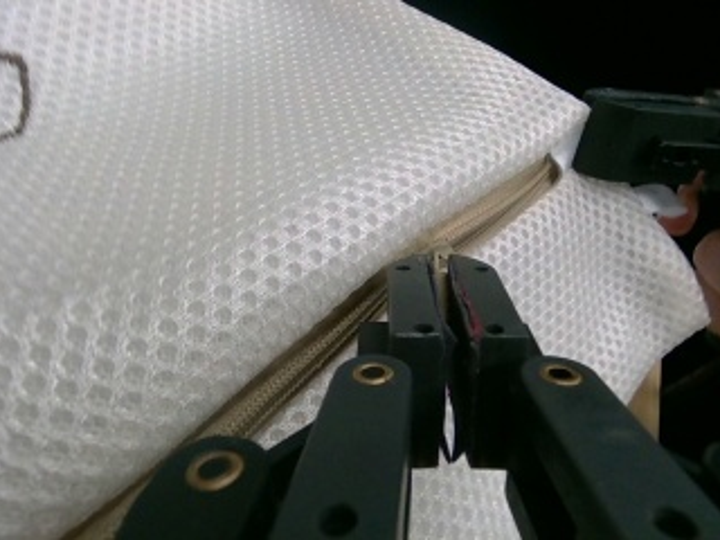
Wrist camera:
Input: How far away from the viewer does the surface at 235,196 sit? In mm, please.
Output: I'd estimate 115 mm.
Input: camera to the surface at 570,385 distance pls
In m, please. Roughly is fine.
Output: 0.06 m from the camera.
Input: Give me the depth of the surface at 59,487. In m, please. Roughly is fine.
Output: It's roughly 0.08 m from the lens.
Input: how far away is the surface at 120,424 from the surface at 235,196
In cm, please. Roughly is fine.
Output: 5 cm or so.
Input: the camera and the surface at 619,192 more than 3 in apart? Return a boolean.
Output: true
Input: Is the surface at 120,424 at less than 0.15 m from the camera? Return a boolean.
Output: true
